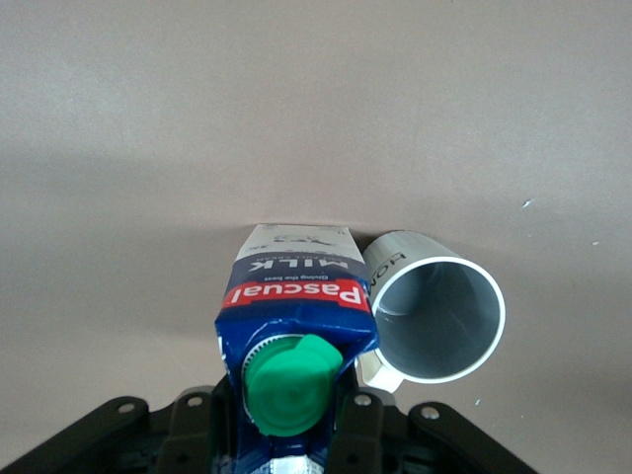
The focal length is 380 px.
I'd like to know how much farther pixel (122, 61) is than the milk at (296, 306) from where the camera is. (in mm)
140 mm
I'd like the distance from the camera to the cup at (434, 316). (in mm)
298 mm
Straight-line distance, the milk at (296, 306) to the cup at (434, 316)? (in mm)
189 mm
